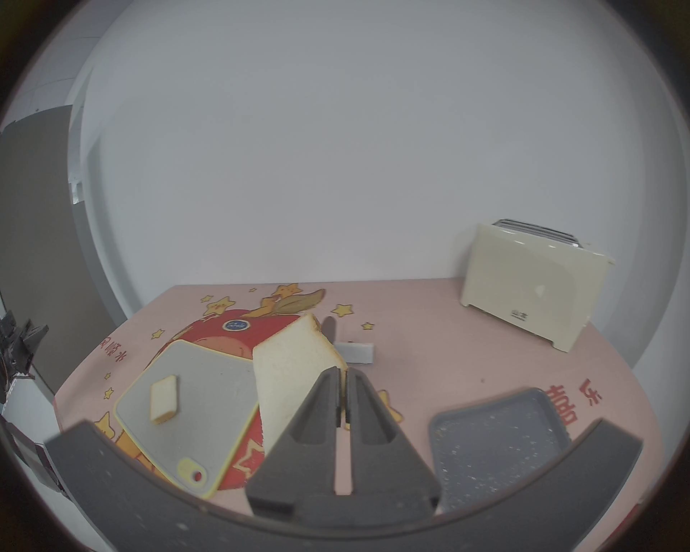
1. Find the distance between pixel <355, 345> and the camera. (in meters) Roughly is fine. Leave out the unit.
0.21
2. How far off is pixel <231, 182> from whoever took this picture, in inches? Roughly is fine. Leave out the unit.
13
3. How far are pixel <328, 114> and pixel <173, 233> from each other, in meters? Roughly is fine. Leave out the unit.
0.45
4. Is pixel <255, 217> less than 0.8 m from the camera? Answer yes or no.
yes
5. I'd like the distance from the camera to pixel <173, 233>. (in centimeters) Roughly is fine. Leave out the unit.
36
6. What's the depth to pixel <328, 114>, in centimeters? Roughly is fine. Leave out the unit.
31
